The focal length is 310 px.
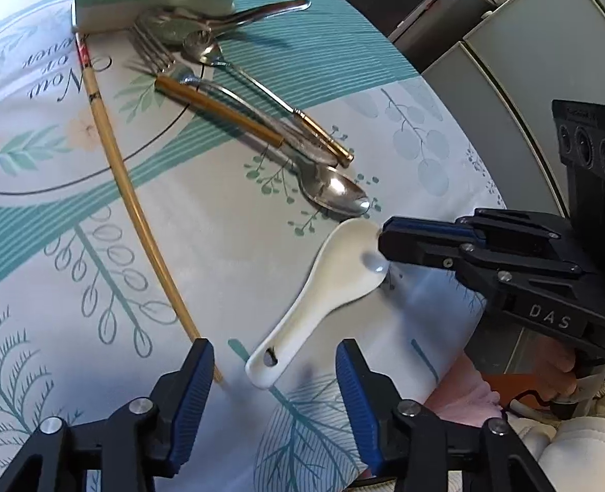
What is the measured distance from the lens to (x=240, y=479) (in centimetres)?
12.5

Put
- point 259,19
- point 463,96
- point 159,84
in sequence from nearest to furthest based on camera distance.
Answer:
1. point 159,84
2. point 259,19
3. point 463,96

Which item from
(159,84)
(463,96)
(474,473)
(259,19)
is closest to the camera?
(474,473)

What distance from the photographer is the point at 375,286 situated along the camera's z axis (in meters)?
0.190

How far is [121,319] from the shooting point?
128mm

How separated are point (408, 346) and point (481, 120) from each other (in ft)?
1.987

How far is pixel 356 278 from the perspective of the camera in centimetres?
18.6

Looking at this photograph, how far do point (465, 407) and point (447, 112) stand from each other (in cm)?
30.7

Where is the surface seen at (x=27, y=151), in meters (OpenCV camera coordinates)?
(-0.153, -0.058, 0.122)

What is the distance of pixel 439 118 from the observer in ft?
0.991

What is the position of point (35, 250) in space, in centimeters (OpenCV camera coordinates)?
(-13.2, 0.0, 11.5)

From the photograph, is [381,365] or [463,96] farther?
[463,96]

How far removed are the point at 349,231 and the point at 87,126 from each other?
0.170m

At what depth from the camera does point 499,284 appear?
0.123 m

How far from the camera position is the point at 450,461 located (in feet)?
0.208

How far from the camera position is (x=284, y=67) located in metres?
0.221

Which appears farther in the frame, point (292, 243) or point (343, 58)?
point (343, 58)

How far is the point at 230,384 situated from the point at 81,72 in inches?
8.53

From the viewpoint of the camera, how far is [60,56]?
0.466 feet

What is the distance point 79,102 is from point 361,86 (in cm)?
22.6

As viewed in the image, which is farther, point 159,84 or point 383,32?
point 383,32

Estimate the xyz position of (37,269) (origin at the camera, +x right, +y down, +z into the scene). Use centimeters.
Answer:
(-12.9, 0.9, 11.3)

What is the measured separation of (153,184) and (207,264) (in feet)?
0.174
